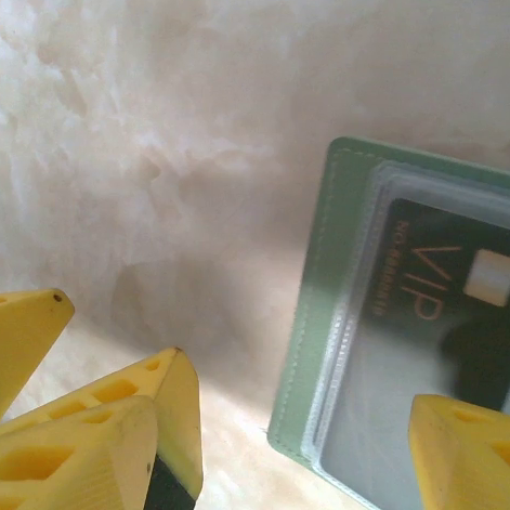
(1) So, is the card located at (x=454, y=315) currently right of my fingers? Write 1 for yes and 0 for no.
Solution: 1
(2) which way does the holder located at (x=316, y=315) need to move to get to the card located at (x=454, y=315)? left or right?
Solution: Right
